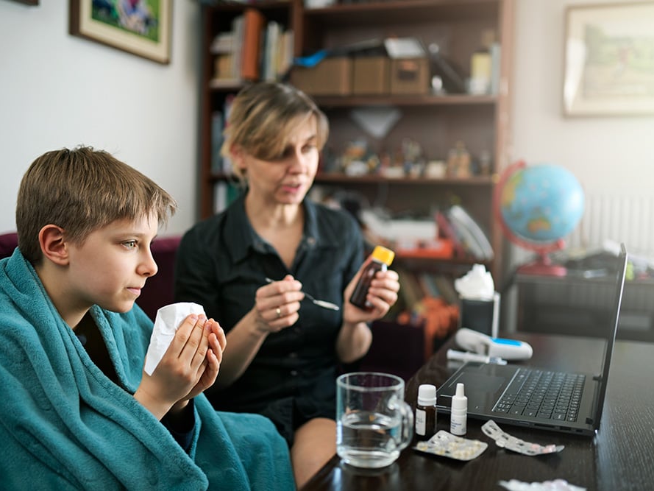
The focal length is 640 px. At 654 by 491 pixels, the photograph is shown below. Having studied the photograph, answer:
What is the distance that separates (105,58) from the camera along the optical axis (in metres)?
2.55

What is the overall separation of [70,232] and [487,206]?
2.48 meters

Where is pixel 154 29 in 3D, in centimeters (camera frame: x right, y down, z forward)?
(-76, -95, 284)

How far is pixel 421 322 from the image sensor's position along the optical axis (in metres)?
2.73

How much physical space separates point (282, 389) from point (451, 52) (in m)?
2.18

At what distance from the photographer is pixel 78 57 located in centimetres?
240

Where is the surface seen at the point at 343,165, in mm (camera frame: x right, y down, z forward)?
(83, -391, 3138)

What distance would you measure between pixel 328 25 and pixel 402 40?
520mm

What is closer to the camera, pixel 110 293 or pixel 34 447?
pixel 34 447

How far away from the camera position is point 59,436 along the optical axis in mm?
809

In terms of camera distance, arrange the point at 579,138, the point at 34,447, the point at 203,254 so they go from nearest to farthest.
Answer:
the point at 34,447
the point at 203,254
the point at 579,138

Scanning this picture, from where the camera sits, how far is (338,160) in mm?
3187

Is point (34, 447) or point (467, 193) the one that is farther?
point (467, 193)

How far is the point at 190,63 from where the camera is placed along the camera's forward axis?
323cm

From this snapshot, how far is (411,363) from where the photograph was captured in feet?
8.27

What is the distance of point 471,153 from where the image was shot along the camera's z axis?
3.14 m

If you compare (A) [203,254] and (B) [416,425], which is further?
(A) [203,254]

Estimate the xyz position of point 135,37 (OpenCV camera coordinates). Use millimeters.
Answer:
(-800, -868, 2701)

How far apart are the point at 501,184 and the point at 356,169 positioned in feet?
2.38

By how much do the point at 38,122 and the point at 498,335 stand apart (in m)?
1.67

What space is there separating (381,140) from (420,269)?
2.29 ft

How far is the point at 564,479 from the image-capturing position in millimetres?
782

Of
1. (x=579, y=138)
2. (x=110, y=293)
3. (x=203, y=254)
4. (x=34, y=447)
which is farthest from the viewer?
(x=579, y=138)
